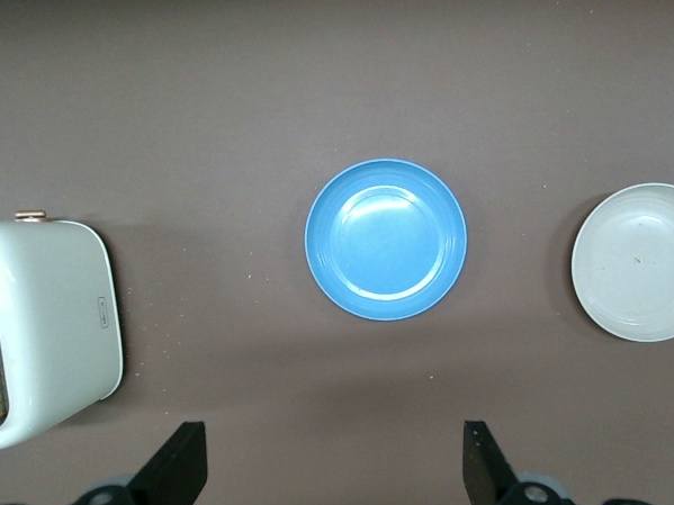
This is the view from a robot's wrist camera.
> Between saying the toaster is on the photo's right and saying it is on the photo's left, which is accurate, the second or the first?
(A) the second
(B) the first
A
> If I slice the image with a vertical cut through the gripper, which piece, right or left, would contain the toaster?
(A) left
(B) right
A
